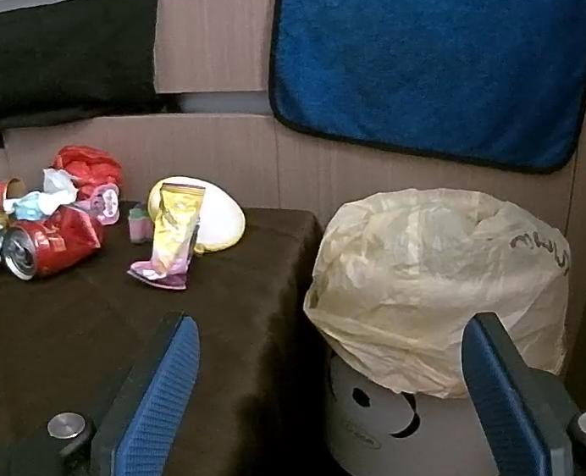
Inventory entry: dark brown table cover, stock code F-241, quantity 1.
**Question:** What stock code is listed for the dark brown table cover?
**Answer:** The stock code listed for the table cover is F-241.

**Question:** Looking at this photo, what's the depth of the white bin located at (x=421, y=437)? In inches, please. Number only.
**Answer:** 17.8

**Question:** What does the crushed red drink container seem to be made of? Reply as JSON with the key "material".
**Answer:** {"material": "metal"}

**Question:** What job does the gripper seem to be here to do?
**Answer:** It seems to be clearing rubbish off a table and throwing it away.

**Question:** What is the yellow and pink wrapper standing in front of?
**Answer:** A white, yellow-rimmed round object

